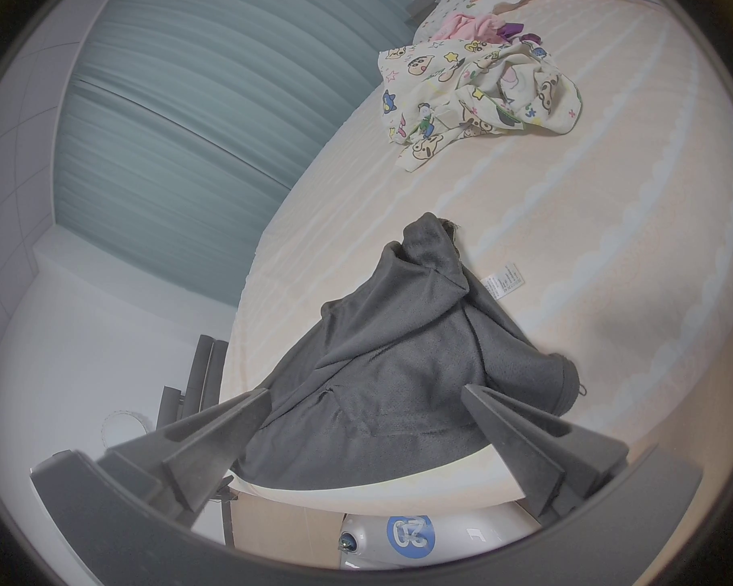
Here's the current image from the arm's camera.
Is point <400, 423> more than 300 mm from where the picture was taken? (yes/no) no
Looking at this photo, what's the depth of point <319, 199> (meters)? I'd say 0.579 m.
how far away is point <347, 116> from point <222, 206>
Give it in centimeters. Close to 123.1 cm.
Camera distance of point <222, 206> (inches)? Roughly 57.3 in.
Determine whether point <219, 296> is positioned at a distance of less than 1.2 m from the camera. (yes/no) no
